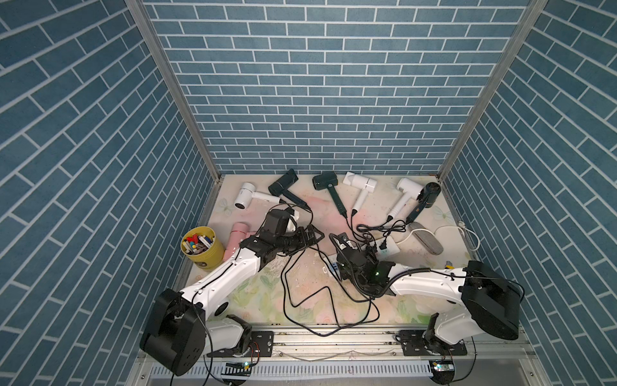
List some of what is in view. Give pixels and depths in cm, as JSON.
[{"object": "dark green dryer right corner", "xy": [426, 197], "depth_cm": 106.8}, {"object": "dark green dryer angled nozzle", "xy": [280, 187], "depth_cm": 111.4}, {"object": "white hair dryer", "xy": [245, 193], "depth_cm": 109.3}]
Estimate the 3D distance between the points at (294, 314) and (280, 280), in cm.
13.3
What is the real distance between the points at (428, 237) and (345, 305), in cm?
44.2
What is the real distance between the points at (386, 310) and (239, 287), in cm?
53.3
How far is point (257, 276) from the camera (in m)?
0.897
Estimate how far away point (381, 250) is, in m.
0.931
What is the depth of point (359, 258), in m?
0.650
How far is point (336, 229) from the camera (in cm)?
103.9
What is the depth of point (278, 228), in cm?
65.6
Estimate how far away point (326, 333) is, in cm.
78.7
